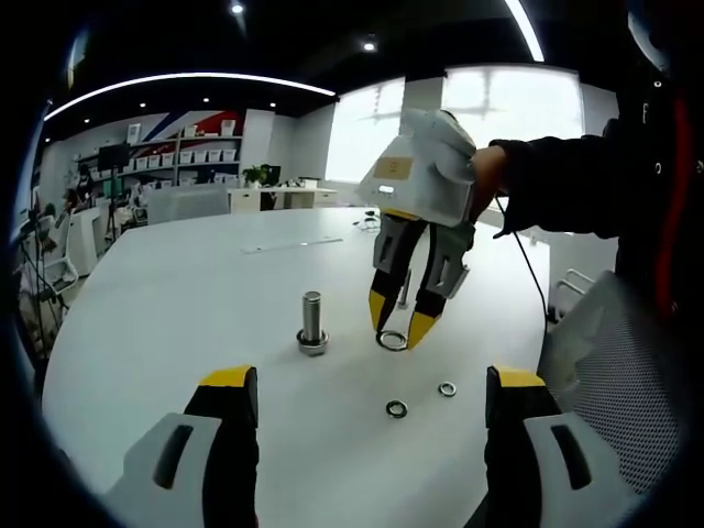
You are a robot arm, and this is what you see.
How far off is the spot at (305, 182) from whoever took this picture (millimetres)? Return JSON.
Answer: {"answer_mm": 3470}
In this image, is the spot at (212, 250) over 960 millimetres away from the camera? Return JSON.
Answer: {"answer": false}
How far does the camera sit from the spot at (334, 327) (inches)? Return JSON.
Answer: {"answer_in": 11.4}
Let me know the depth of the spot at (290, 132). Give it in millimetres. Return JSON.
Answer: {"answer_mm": 4986}
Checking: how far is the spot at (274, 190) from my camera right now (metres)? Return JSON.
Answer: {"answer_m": 2.860}
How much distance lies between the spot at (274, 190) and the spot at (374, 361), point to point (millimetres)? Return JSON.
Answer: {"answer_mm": 3132}
